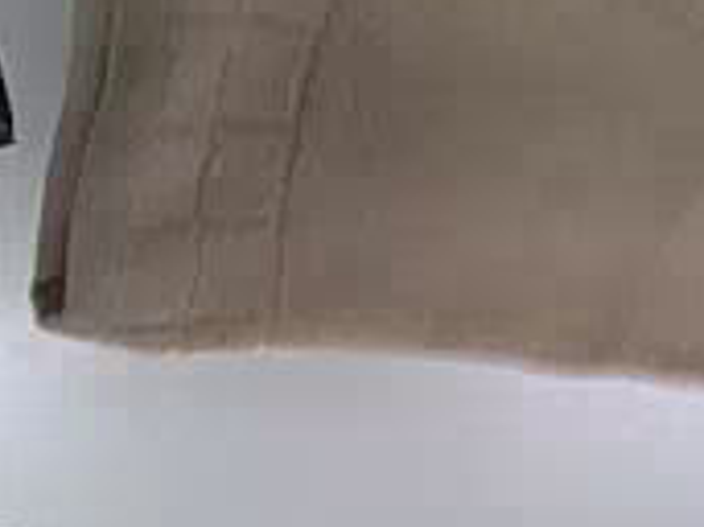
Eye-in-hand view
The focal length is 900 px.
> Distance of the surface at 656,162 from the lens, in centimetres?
It's 32.6 centimetres away.
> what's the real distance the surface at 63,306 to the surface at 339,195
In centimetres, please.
9.5 centimetres or so.
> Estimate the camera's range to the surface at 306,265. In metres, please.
Approximately 0.302 metres.
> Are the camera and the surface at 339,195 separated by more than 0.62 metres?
nope
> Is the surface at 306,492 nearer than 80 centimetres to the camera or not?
yep
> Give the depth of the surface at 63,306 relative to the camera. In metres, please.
About 0.256 metres.
